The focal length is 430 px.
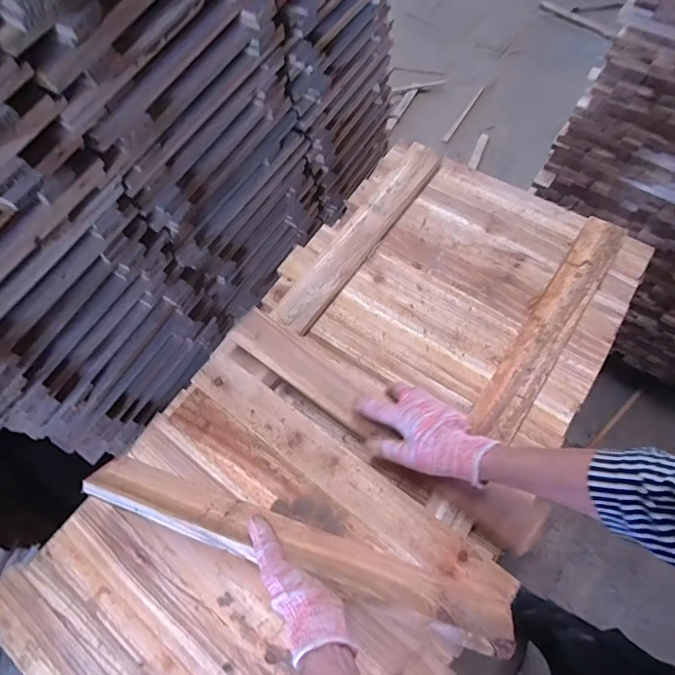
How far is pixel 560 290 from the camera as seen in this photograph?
0.67m

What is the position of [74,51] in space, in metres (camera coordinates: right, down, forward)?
(-0.369, -0.401, 0.604)

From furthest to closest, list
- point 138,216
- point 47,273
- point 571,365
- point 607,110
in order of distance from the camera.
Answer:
1. point 607,110
2. point 138,216
3. point 47,273
4. point 571,365

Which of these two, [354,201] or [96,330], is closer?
[354,201]

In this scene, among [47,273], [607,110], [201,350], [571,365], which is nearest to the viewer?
[571,365]

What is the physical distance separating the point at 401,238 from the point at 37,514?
5.502 ft

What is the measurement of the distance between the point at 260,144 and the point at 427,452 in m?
0.95

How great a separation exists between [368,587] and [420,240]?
536mm

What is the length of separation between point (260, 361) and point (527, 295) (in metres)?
0.44

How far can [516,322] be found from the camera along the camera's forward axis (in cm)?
67.5

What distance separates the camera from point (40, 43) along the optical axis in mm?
576

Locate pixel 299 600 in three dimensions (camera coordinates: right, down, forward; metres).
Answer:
(-0.038, 0.262, 0.429)

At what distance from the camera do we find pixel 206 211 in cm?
105.5

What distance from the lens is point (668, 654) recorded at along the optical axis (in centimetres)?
133.0

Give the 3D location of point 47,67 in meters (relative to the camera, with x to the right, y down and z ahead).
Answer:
(-0.398, -0.370, 0.591)

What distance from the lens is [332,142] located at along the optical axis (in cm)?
141.7

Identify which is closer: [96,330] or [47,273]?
[47,273]

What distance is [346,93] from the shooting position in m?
1.36

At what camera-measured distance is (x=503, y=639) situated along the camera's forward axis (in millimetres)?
435

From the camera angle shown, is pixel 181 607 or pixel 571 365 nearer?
pixel 181 607

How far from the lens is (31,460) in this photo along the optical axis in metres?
1.72

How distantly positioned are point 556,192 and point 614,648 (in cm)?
102.3

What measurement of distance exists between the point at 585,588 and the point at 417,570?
130.4cm
